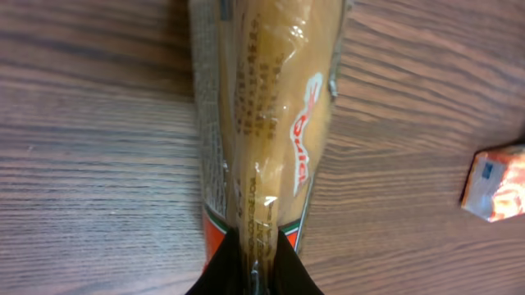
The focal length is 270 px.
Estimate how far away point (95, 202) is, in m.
0.128
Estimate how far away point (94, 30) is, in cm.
10.2
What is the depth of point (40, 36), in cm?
9.7
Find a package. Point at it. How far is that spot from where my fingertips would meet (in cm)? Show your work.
Where the fingertips would meet: pixel (259, 244), depth: about 9.5 cm
Package: pixel (495, 191), depth: about 20.8 cm
Forward = object depth - fingertip depth = 20.8 - 9.5 = 11.3 cm
Right of the fingertips: about 18.6 cm
Down from the fingertips: about 0.1 cm
Total distance = sqrt(forward^2 + right^2 + down^2) = sqrt(11.3^2 + 18.6^2 + 0.1^2) = 21.8 cm
